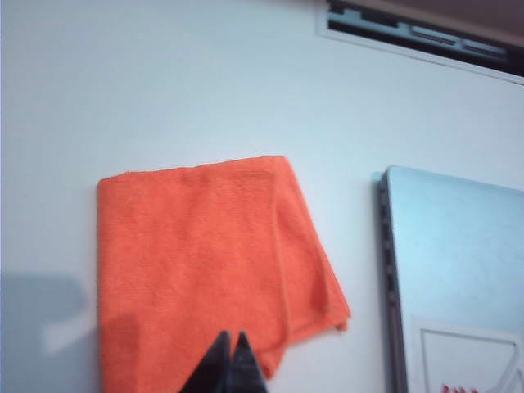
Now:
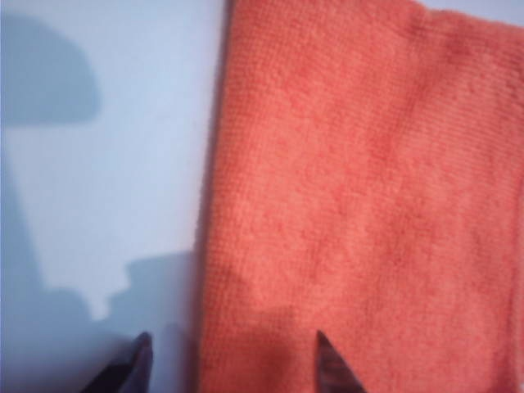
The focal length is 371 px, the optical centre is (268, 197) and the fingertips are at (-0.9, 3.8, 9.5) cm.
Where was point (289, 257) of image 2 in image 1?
[139, 297]
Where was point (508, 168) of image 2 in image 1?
[260, 221]
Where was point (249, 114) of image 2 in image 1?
[106, 240]
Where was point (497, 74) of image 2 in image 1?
[229, 183]
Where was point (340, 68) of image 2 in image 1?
[150, 207]
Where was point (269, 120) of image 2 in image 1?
[117, 239]
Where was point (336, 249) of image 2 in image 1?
[166, 287]
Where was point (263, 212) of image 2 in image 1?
[121, 279]
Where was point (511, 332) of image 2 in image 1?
[283, 306]
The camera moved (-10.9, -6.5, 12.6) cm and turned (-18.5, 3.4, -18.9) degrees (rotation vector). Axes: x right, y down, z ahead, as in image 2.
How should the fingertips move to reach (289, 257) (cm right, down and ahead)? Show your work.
Match in image 1: (139, 297)
Lens distortion: small
Without the rotation = (139, 297) rotated by (18.5, -3.4, 18.9) degrees = (110, 127)
Disparity in x = 110 - 289 = -179 px
Pixels from centre = 110 - 268 = -158 px
Depth = (focal length · move right - pixels from centre · move ahead) / disparity = (371 · (-10.9) - (-158) · 12.6) / (-179) = (-4043.9 - (-1990.8)) / (-179) = -2053.1 / (-179) = 11.5 cm
Right of the camera = (x - centre x) · depth / focal length = (289 - 268) · 11.5 / 371 = 0.7 cm
Down from the camera = (y - centre y) · depth / focal length = (257 - 197) · 11.5 / 371 = 1.9 cm
Offset = (right, down, depth) - fingertips = (0.7, 1.9, 11.5) - (-0.9, 3.8, 9.5) = (1.6, -1.9, 2.0) cm
Between the fingers? no
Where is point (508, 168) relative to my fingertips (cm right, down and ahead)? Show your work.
Match in image 1: (260, 221)
Lens distortion: small
Without the rotation = (260, 221) rotated by (18.5, -3.4, 18.9) degrees = (250, 93)
Disparity in x = 250 - 508 = -258 px
Pixels from centre = 250 - 268 = -18 px
Depth = (focal length · move right - pixels from centre · move ahead) / disparity = (371 · (-10.9) - (-18) · 12.6) / (-258) = (-4043.9 - (-226.8)) / (-258) = -3817.1 / (-258) = 14.8 cm
Right of the camera = (x - centre x) · depth / focal length = (508 - 268) · 14.8 / 371 = 9.6 cm
Down from the camera = (y - centre y) · depth / focal length = (168 - 197) · 14.8 / 371 = -1.2 cm
Offset = (right, down, depth) - fingertips = (9.6, -1.2, 14.8) - (-0.9, 3.8, 9.5) = (10.5, -5.0, 5.3) cm
Between the fingers? no
